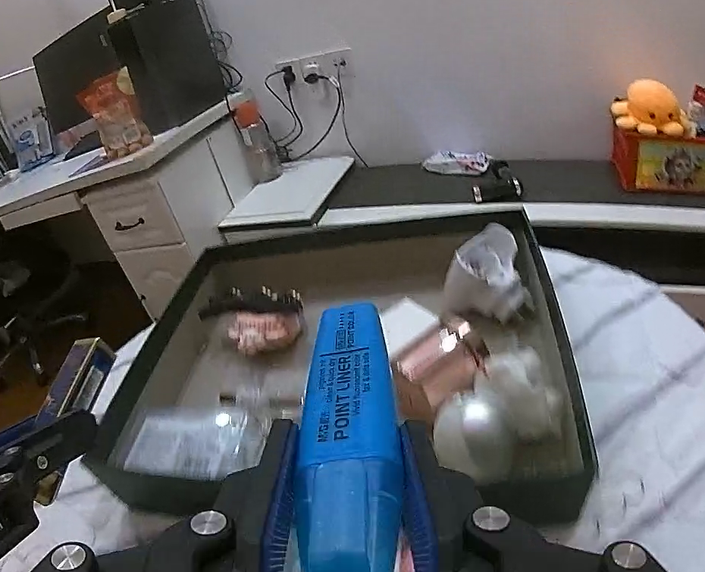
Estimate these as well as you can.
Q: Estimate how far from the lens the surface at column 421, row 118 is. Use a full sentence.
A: In camera coordinates, the surface at column 421, row 118 has a depth of 1.326 m.
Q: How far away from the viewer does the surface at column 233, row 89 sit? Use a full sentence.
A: The camera is separated from the surface at column 233, row 89 by 1.418 m.
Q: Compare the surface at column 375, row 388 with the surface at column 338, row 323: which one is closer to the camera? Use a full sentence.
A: In the depth comparison of the surface at column 375, row 388 and the surface at column 338, row 323, the closer one is the surface at column 375, row 388.
